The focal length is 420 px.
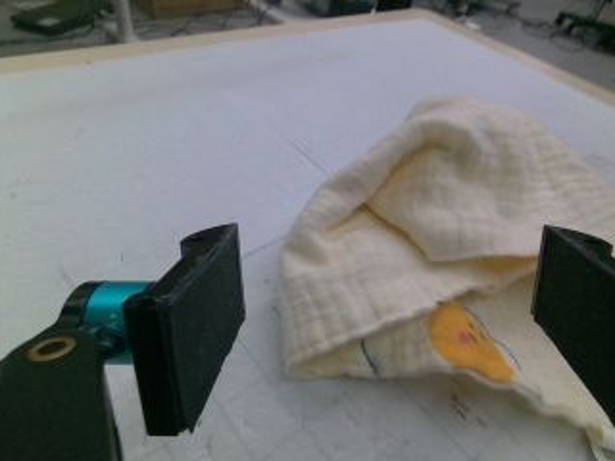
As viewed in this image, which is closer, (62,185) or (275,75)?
(62,185)

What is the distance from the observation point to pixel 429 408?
0.518 ft

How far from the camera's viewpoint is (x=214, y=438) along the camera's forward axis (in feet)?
0.477

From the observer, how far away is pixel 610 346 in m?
0.070

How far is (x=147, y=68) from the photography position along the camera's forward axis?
336 mm

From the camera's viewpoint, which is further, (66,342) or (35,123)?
(35,123)

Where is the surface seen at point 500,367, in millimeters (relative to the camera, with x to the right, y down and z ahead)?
(73, 52, 150)

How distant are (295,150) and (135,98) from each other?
0.120 meters

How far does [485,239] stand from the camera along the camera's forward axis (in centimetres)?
17.0

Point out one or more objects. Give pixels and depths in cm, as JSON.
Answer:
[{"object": "cloth", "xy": [460, 231], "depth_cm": 17.1}]

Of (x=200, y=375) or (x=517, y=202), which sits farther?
(x=517, y=202)

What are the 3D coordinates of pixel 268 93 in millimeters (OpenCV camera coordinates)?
(-30, -107, 329)

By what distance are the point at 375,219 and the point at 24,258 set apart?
155 millimetres

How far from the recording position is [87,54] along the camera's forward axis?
0.346m

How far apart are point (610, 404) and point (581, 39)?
3668 millimetres

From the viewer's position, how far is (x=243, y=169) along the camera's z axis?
25.5cm

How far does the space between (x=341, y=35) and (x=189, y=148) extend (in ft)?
0.845

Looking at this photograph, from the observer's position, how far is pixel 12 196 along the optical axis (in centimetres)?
22.1
